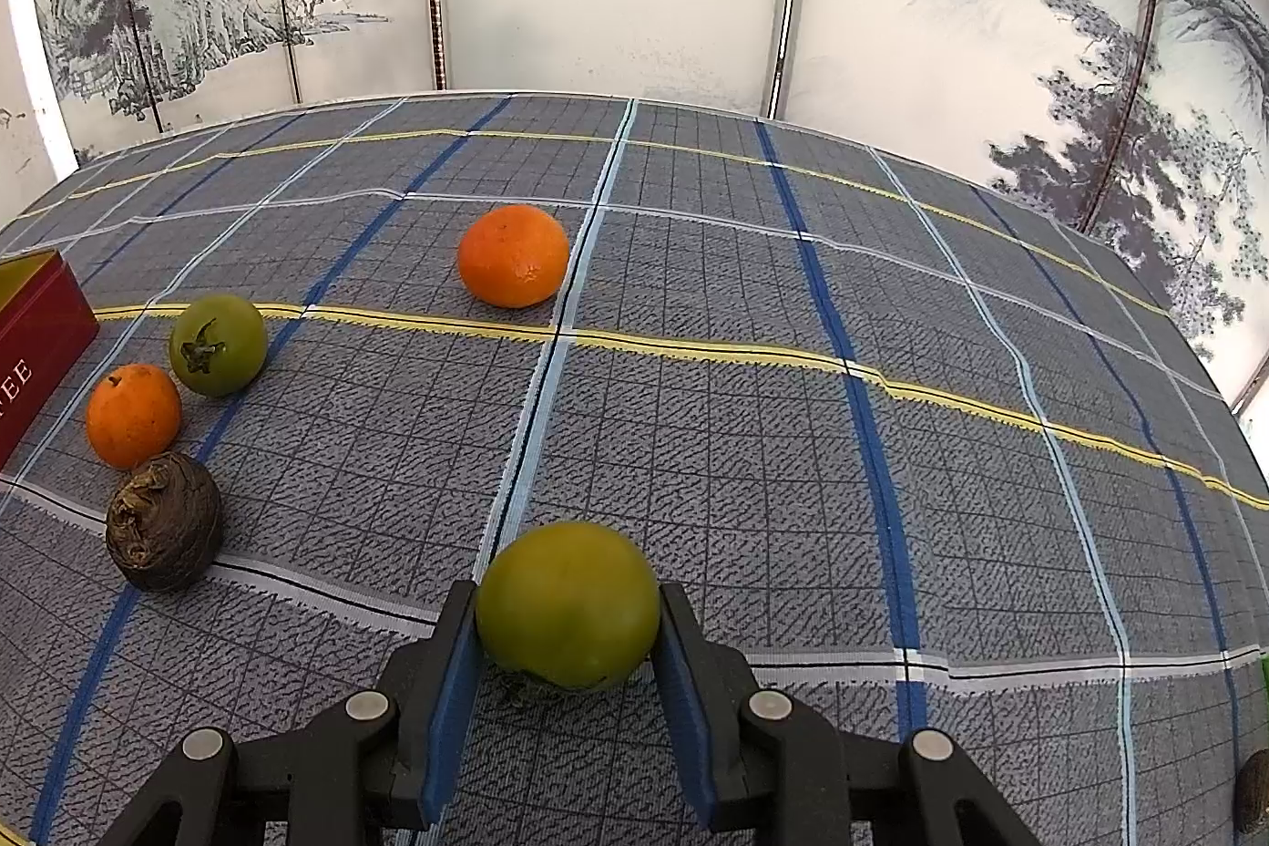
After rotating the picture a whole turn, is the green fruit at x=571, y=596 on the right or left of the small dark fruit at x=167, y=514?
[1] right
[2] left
1
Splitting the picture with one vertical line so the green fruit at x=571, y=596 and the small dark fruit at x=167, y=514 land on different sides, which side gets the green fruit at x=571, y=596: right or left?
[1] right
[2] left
1
